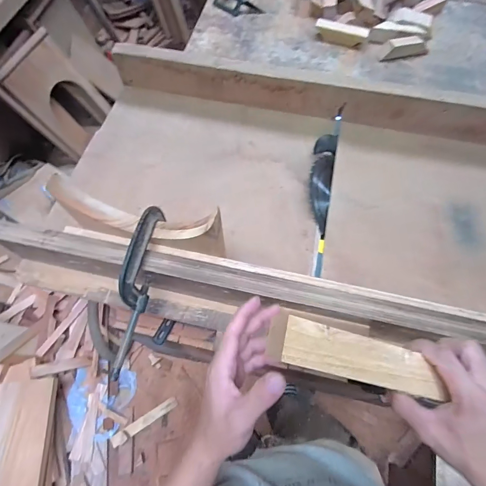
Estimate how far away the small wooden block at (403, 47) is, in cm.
99.5
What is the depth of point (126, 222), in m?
0.503
